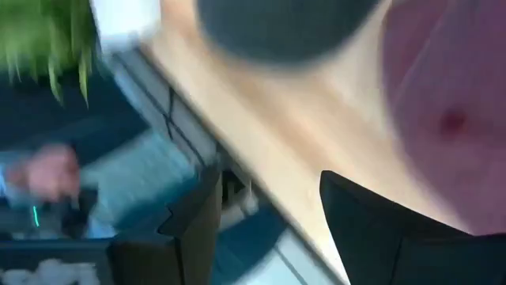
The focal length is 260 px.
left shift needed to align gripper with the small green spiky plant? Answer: Yes
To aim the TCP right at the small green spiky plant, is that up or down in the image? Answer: Up
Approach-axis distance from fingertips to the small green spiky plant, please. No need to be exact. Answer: ~4 inches
